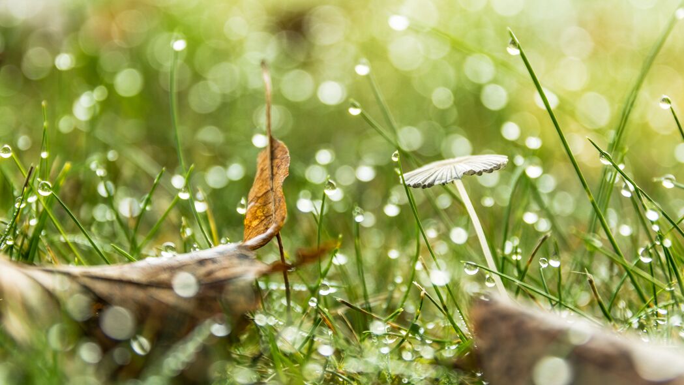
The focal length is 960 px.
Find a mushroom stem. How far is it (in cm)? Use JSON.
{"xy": [480, 236], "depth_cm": 27.2}
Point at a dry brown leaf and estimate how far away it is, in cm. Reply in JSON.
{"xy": [267, 197], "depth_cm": 28.2}
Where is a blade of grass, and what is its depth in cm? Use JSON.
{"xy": [576, 166], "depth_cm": 27.6}
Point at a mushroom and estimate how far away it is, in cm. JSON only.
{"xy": [456, 175], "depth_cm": 26.7}
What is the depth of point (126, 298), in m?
0.244
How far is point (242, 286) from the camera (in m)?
0.250
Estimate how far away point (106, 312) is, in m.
0.243
